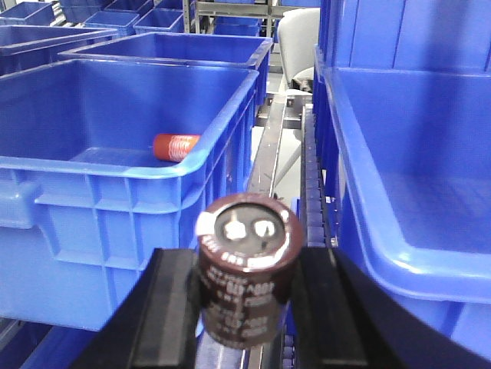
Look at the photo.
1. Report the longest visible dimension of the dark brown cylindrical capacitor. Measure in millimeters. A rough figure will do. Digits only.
42
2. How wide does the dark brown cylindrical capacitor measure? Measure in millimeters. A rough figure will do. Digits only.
24
